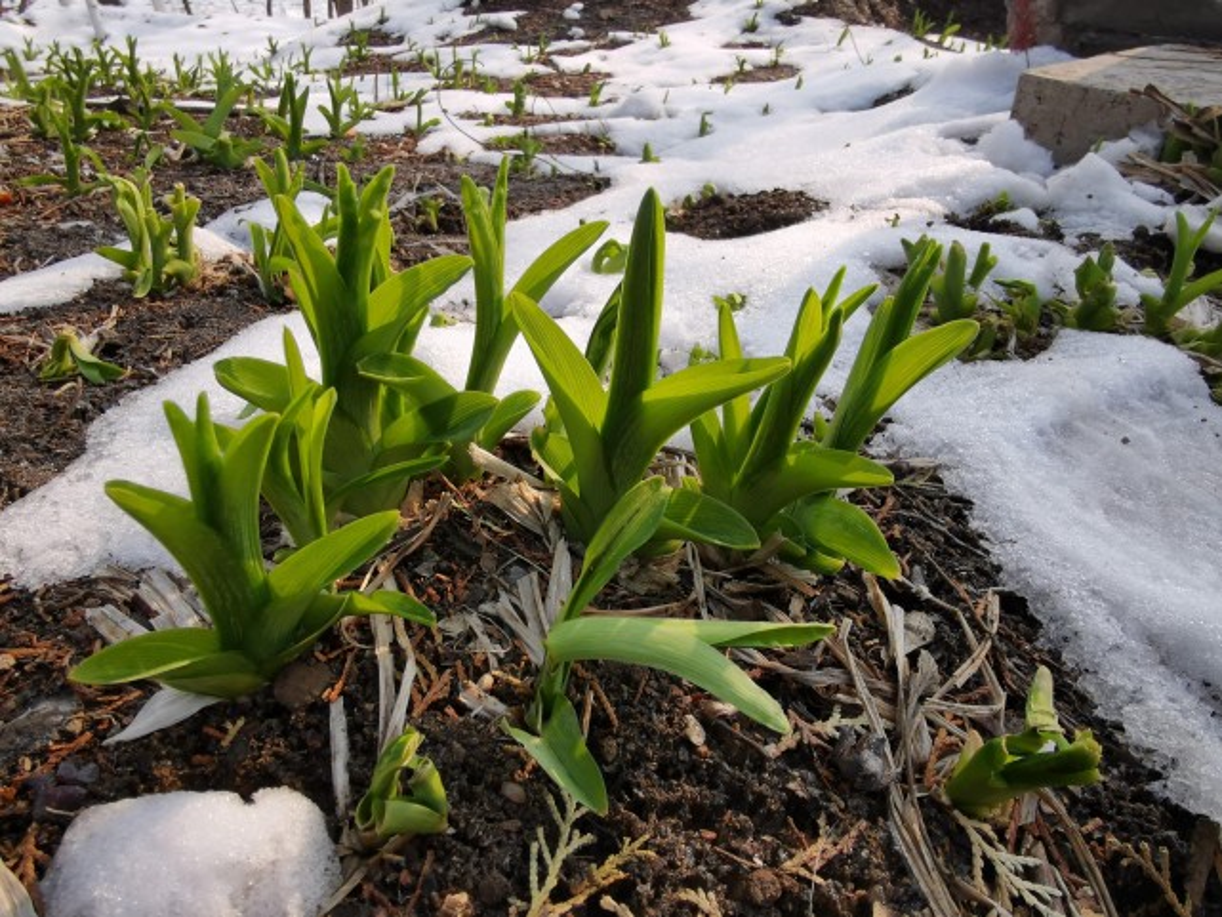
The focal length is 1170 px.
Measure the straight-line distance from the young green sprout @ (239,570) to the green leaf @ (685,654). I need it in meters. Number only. 0.142
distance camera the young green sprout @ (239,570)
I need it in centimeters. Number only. 36.9
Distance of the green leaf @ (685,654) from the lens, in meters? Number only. 0.364
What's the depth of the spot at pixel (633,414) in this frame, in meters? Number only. 0.419
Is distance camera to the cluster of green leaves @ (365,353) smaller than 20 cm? No
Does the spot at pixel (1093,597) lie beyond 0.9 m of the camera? No
